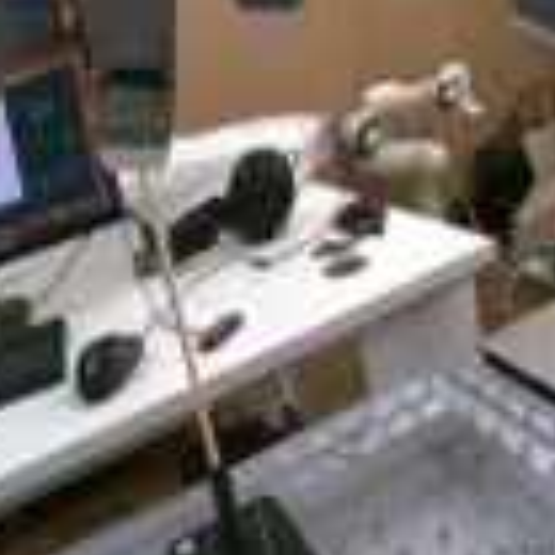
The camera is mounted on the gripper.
depth to pixel (226, 109): 8.5 feet
pixel (541, 205) or pixel (61, 210) farther away: pixel (541, 205)
pixel (408, 45) to pixel (61, 210) straight line: 7.1 feet
proximity winner pixel (360, 120) vs pixel (2, 488): pixel (2, 488)
farther from viewpoint pixel (376, 322) vs pixel (408, 45): pixel (408, 45)
pixel (360, 120) distance from pixel (2, 488): 6.9 feet
